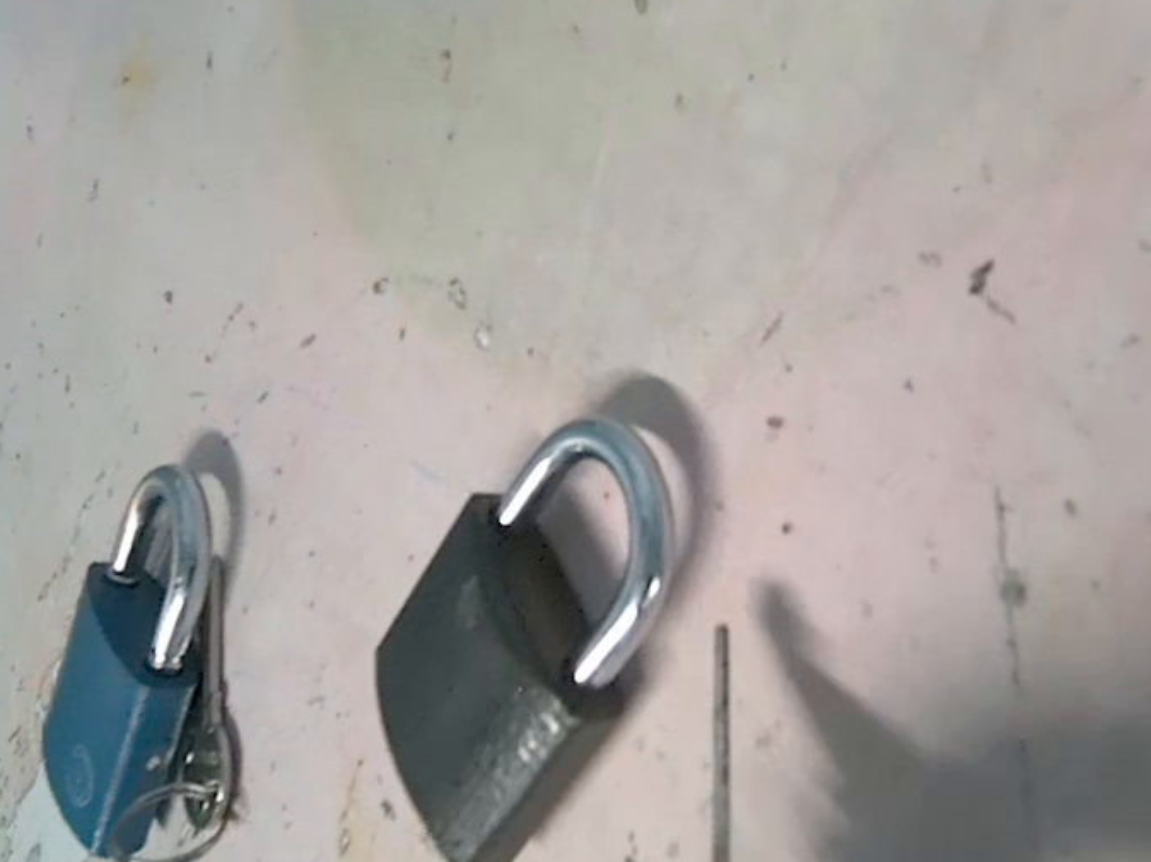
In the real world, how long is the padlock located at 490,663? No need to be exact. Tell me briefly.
Measured end to end, the padlock located at 490,663 is approximately 2 inches.

